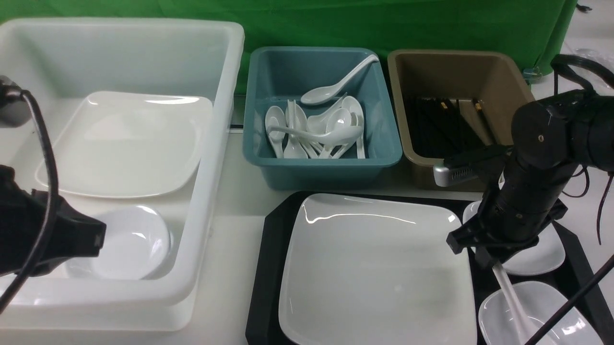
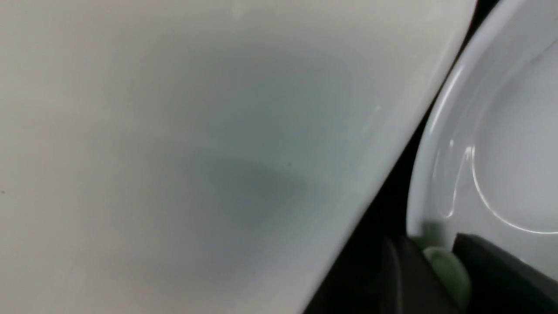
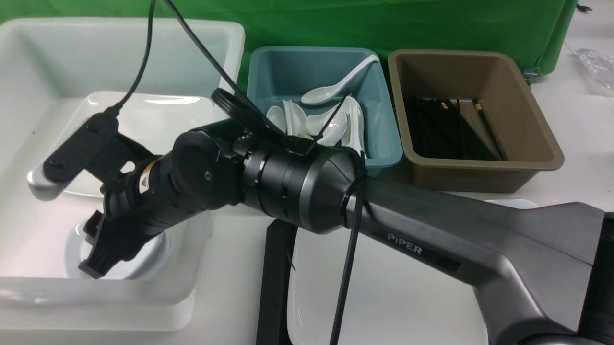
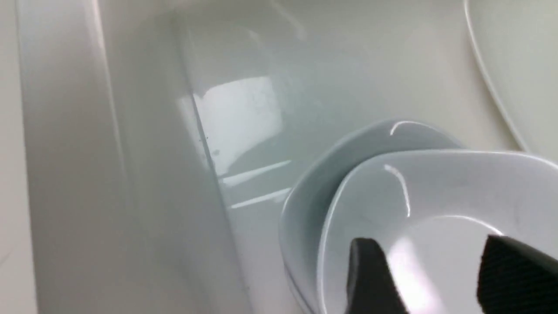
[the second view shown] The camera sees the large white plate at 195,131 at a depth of 12.9 centimetres.
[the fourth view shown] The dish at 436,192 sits 21.7 centimetres from the camera.
